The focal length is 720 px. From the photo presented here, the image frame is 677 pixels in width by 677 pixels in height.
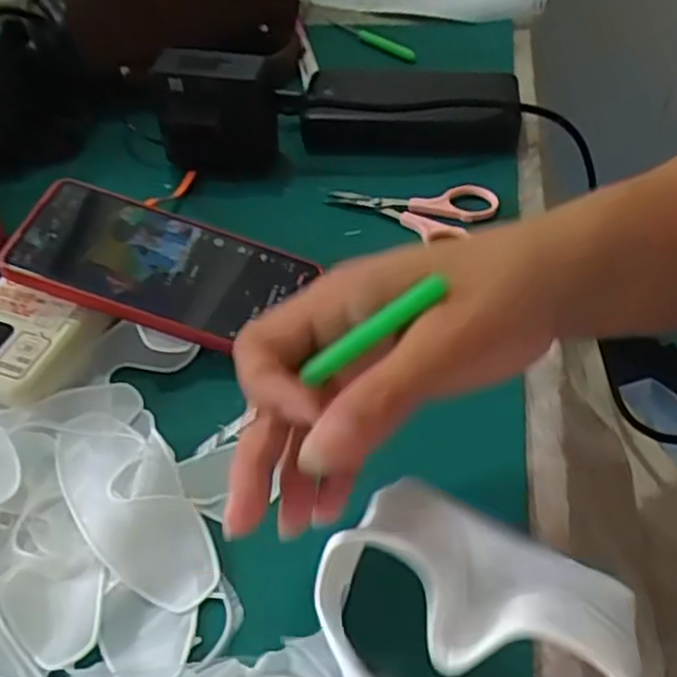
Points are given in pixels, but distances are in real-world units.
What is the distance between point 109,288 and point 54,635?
17.4 cm

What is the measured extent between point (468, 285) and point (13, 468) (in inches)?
9.21

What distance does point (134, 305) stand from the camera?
0.383 m

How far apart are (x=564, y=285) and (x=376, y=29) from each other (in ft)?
1.462

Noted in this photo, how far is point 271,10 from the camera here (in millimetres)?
575

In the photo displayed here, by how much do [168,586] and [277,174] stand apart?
0.305m

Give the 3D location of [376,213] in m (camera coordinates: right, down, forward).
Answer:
(0.025, -0.082, 0.472)

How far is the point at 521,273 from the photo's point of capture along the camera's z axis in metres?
0.259

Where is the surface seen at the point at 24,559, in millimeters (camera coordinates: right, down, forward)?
(-137, 96, 313)

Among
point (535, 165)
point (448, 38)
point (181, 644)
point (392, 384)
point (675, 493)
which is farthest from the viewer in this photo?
point (448, 38)

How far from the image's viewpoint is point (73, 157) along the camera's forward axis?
53.3cm

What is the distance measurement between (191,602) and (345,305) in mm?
150

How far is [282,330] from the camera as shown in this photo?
258mm

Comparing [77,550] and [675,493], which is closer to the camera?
[77,550]

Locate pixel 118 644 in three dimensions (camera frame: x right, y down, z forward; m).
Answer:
(-0.091, 0.127, 0.298)

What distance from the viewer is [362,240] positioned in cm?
46.7

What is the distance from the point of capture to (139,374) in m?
0.398

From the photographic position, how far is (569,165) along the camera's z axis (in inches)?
21.94

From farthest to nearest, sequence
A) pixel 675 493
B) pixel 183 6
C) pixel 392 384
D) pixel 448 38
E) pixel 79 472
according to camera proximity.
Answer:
pixel 448 38
pixel 183 6
pixel 675 493
pixel 79 472
pixel 392 384

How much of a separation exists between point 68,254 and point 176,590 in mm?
192

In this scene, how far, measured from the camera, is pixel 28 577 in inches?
12.25

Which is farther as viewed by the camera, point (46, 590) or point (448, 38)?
point (448, 38)

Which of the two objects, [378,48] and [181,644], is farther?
[378,48]
